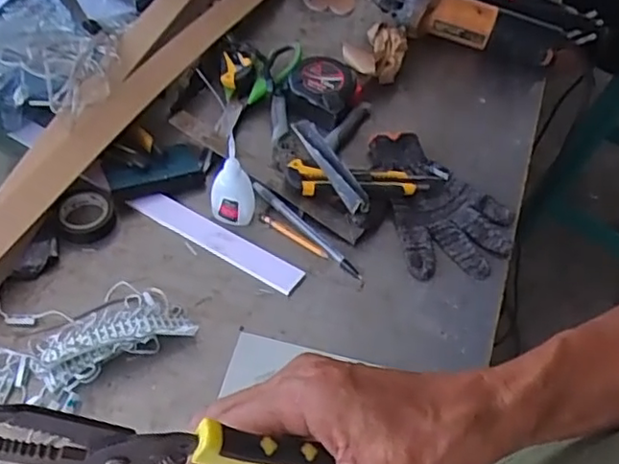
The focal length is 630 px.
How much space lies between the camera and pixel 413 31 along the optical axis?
2.773 ft

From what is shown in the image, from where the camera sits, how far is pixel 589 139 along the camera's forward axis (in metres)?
1.432

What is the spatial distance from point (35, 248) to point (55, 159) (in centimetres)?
9.1

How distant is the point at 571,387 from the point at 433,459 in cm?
9.1

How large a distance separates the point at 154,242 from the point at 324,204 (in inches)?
7.15

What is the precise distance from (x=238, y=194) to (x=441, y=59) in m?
0.386

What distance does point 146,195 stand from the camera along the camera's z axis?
666 mm

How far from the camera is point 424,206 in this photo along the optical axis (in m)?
0.688

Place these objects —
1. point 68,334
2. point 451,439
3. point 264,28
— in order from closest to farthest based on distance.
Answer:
point 451,439 < point 68,334 < point 264,28

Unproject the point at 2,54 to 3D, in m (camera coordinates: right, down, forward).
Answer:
(-0.346, -0.200, 0.711)

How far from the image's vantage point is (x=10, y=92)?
27.34 inches

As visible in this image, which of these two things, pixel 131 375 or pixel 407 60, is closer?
pixel 131 375

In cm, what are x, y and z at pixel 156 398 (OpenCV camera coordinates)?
(-13.2, 14.4, 54.4)

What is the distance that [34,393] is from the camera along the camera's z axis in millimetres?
533

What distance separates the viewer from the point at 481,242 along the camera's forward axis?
668mm

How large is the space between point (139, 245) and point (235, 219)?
101 mm

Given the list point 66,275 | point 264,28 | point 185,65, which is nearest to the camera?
point 66,275

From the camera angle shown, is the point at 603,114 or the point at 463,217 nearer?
the point at 463,217

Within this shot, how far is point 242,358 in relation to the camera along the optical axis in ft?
1.876

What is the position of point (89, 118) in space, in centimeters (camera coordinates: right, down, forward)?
(-22.6, -11.7, 64.8)

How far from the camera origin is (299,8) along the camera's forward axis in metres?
0.900

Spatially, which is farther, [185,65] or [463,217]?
[185,65]

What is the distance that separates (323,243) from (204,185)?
14.8 cm
